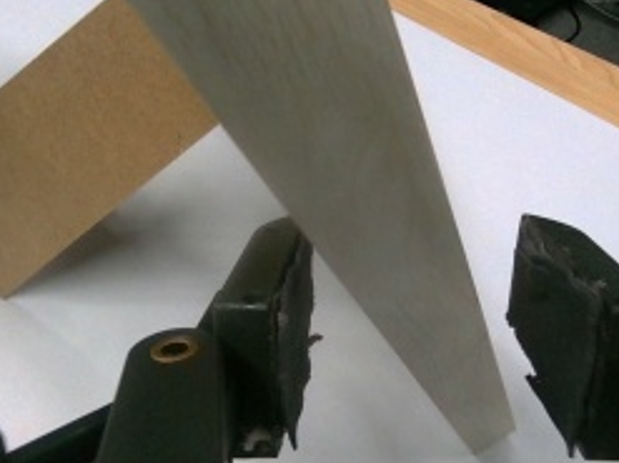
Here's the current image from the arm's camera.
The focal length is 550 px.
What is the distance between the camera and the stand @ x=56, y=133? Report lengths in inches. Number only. 7
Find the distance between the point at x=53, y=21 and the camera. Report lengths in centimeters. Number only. 40
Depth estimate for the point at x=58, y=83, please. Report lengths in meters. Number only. 0.18
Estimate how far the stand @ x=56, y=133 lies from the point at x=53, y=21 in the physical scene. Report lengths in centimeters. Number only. 26
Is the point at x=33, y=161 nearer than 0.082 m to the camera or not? No
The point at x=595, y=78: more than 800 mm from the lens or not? No
